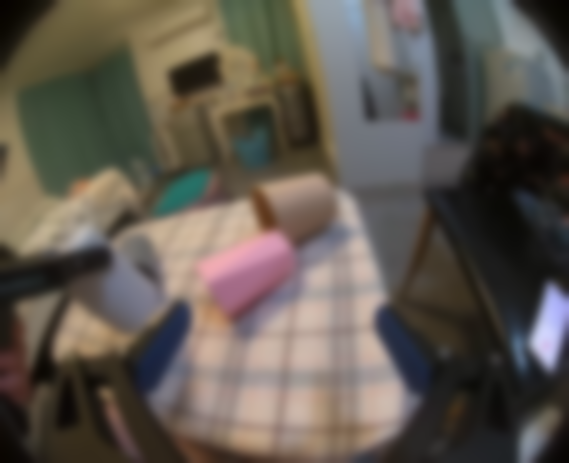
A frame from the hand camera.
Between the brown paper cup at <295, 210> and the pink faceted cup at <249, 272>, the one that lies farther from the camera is the brown paper cup.
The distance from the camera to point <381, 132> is 1115 mm.
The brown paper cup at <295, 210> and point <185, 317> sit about 177 mm from each other.
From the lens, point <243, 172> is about 2012 mm away.
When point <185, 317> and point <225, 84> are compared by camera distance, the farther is point <225, 84>.
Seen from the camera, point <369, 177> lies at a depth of 1326 mm.
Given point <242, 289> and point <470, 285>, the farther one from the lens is point <470, 285>.
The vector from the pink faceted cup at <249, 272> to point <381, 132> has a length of 1285 mm.
